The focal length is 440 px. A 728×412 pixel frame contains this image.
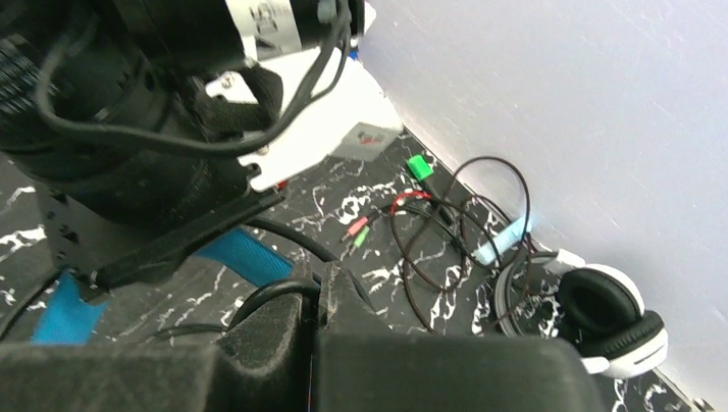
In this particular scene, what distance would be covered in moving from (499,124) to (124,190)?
0.542 m

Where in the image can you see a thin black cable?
[261, 297]

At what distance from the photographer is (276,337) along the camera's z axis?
0.262 feet

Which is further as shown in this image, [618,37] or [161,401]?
[618,37]

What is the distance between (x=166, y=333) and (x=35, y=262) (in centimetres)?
13.0

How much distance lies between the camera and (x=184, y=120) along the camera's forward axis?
0.159 metres

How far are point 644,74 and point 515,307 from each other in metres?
0.306

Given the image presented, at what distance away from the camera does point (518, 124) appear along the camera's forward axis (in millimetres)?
593

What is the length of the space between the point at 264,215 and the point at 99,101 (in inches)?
14.88

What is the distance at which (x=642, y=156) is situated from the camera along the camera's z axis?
1.739 ft

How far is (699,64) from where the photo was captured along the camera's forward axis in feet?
1.491

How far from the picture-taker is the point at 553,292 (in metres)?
0.629

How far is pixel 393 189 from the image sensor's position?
59.3cm

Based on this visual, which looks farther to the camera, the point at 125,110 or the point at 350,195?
the point at 350,195

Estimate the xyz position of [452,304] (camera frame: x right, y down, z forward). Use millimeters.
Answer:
(107, 121, 545)

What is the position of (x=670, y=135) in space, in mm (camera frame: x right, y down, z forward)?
(337, -78, 502)

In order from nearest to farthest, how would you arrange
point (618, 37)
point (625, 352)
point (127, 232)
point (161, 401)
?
point (161, 401) < point (127, 232) < point (618, 37) < point (625, 352)

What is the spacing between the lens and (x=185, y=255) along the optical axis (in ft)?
0.752
